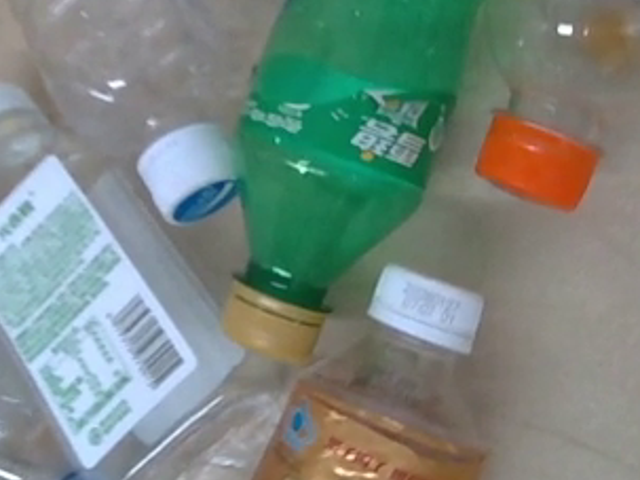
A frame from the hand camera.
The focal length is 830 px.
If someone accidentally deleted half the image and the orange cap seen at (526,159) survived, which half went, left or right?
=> Left.
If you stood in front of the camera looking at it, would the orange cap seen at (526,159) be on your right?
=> No.
